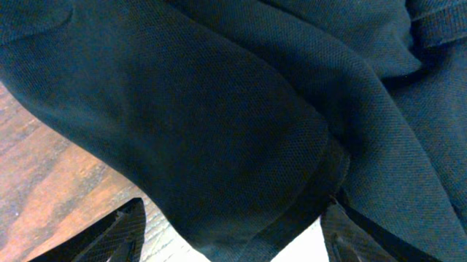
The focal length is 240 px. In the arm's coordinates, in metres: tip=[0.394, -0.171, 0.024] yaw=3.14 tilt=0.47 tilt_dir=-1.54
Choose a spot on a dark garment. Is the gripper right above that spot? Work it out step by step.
Dark garment: at (258, 105)
Where the gripper would land: (230, 216)
Offset right in the image ≈ 0.010 m
Offset up in the image ≈ 0.043 m
Image right, in the arm's axes = (cos(yaw), sin(yaw)) = (cos(3.14), sin(3.14)) = (-1.000, 0.002)
Image up, in the arm's axes = (-sin(yaw), cos(yaw)) = (-0.002, -1.000)
Move = offset right * image right + offset up * image up = 0.010 * (-1.000, 0.002) + 0.043 * (-0.002, -1.000) = (-0.010, -0.043) m
Goal = tip + move = (0.394, -0.171) + (-0.010, -0.043) = (0.384, -0.214) m
Distance to move = sqrt((-0.010)^2 + (-0.043)^2) = 0.044 m
Lined up (within 0.02 m)? 0.044 >= 0.02, so no
